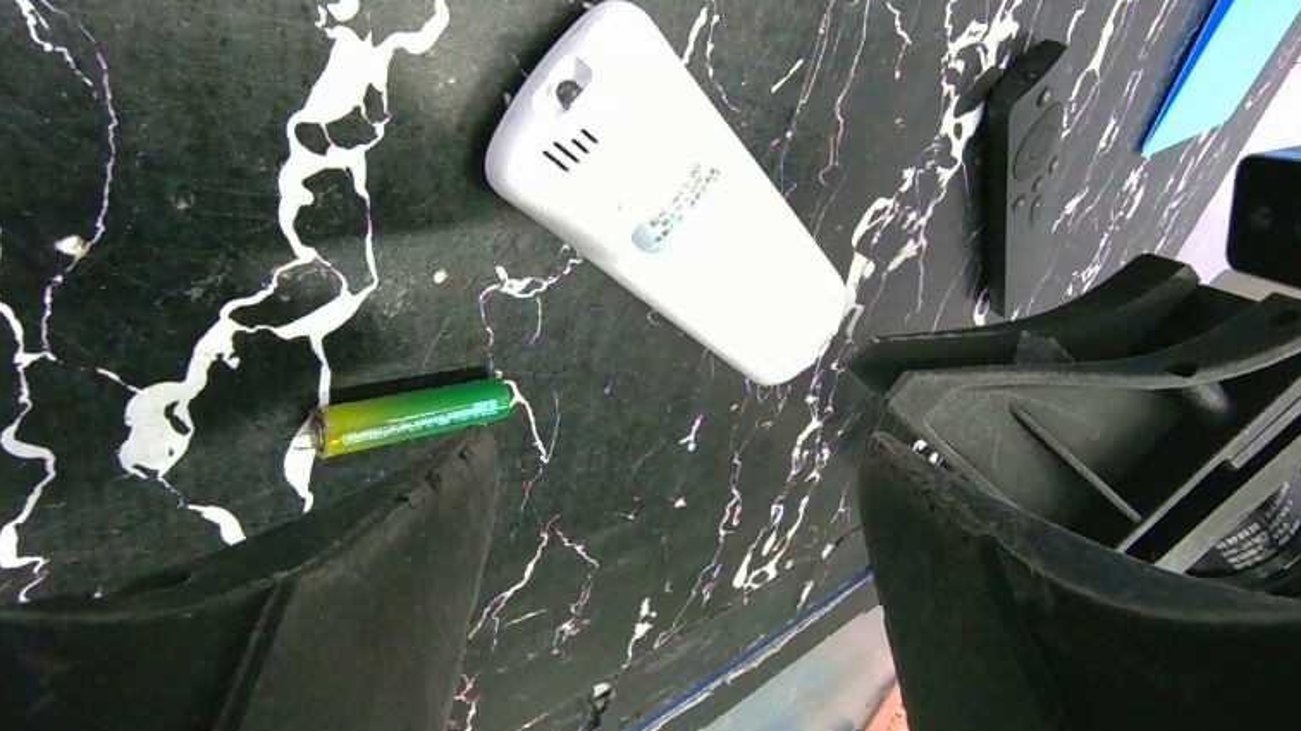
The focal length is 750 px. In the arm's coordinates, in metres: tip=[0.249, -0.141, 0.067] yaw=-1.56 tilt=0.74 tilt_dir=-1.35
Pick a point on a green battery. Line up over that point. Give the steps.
Green battery: at (413, 418)
Going straight down, the gripper lands at: (529, 312)
Error right in the picture ≈ -0.035 m
Error up in the picture ≈ -0.006 m
Picture right, in the arm's axes = (cos(yaw), sin(yaw)) = (cos(-1.56), sin(-1.56)) = (0.011, -1.000)
Picture up, in the arm's axes = (-sin(yaw), cos(yaw)) = (1.000, 0.011)
Move = error right · picture right + error up · picture up = -0.035 · (0.011, -1.000) + (-0.006) · (1.000, 0.011) = (-0.006, 0.035) m
New position = tip + move = (0.249, -0.141) + (-0.006, 0.035) = (0.243, -0.106) m
Length of the move = √((-0.006)² + 0.035²) = 0.036 m
Lined up already (within 0.02 m)? 0.036 ≥ 0.02, so no
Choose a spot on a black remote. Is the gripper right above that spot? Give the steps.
Black remote: at (1024, 147)
Going straight down, the gripper lands at: (529, 312)
Error right in the picture ≈ 0.210 m
Error up in the picture ≈ -0.019 m, ignoring height (the point only appears above the landing spot because of the viewpoint)
Picture right, in the arm's axes = (cos(yaw), sin(yaw)) = (cos(-1.56), sin(-1.56)) = (0.011, -1.000)
Picture up, in the arm's axes = (-sin(yaw), cos(yaw)) = (1.000, 0.011)
Move = error right · picture right + error up · picture up = 0.210 · (0.011, -1.000) + (-0.019) · (1.000, 0.011) = (-0.017, -0.210) m
New position = tip + move = (0.249, -0.141) + (-0.017, -0.210) = (0.232, -0.351) m
Length of the move = √((-0.017)² + (-0.210)²) = 0.211 m
Lined up (within 0.02 m)? 0.211 ≥ 0.02, so no
